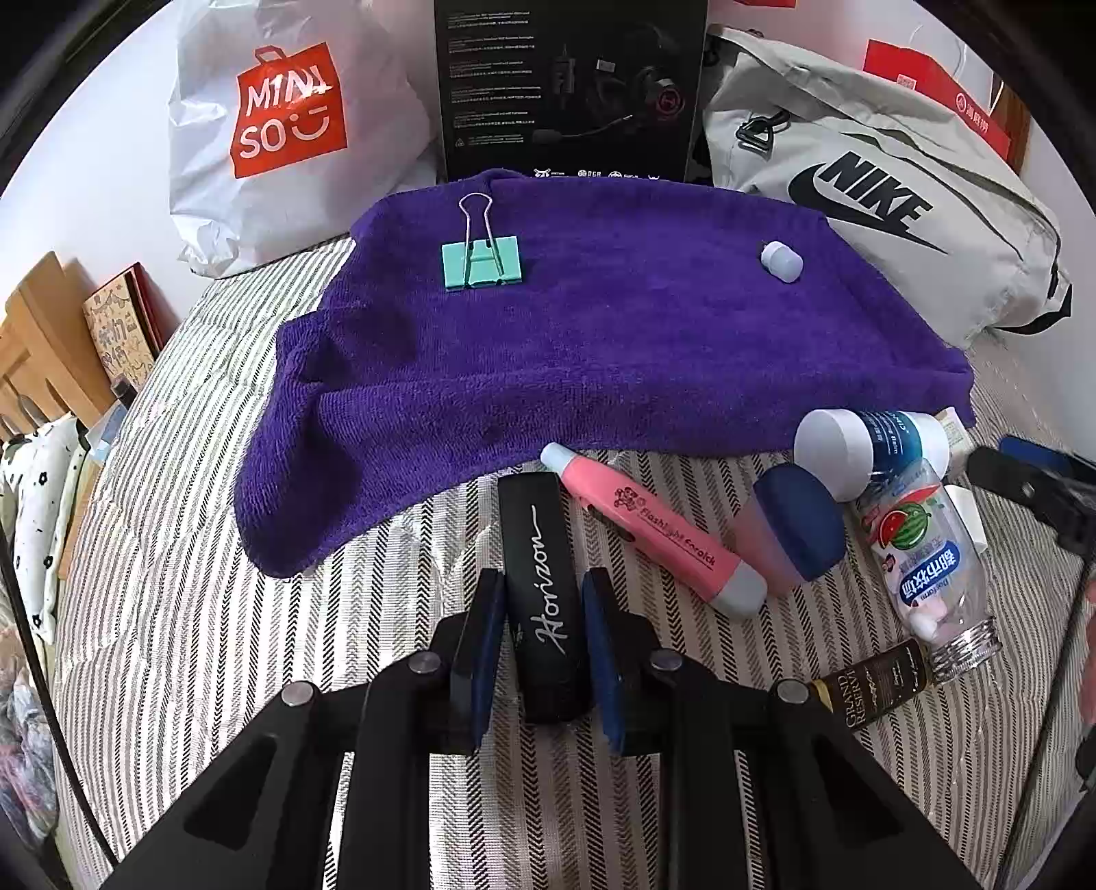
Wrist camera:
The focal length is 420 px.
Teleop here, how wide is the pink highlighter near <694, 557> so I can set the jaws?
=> 1.6 centimeters
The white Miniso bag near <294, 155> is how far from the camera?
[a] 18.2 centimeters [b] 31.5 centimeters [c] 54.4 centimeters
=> a
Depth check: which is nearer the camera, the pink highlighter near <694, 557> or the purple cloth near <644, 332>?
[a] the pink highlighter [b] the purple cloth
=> a
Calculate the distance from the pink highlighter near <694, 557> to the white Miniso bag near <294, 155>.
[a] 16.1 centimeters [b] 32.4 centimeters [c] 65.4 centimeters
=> b
